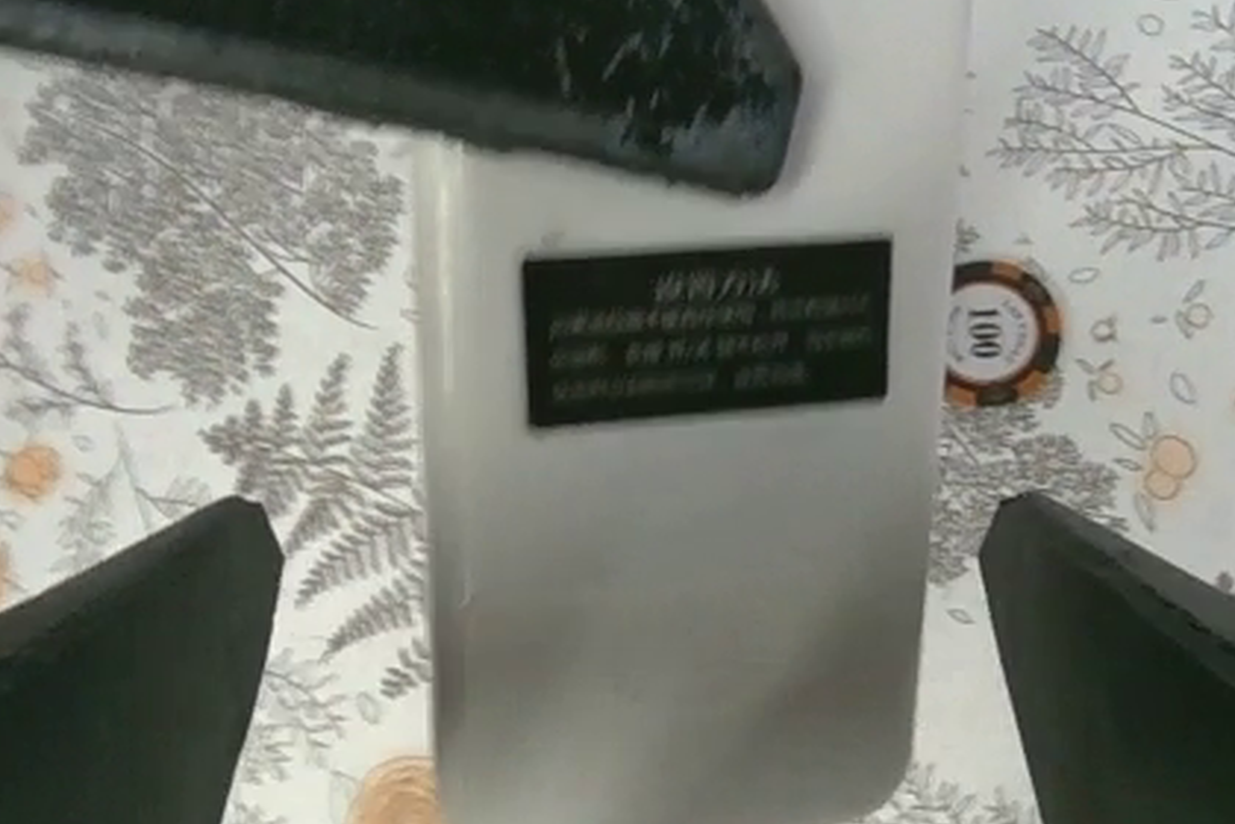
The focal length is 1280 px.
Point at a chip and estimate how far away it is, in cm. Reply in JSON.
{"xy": [1010, 325], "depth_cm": 33.8}
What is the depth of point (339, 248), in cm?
39.9
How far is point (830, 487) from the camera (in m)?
0.129
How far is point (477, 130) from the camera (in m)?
0.104
